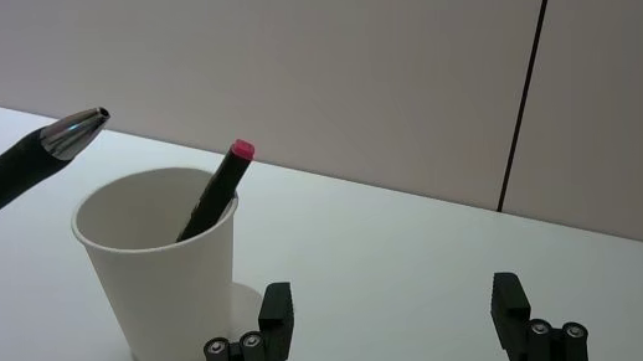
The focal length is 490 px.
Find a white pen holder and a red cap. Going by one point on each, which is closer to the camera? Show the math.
White pen holder: pixel (154, 267), depth ~ 25.5 cm
Red cap: pixel (242, 150), depth ~ 28.2 cm
Depths: 25.5 < 28.2
Answer: white pen holder
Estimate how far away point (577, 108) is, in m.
0.429
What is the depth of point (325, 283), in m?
0.397
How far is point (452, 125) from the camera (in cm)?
47.1
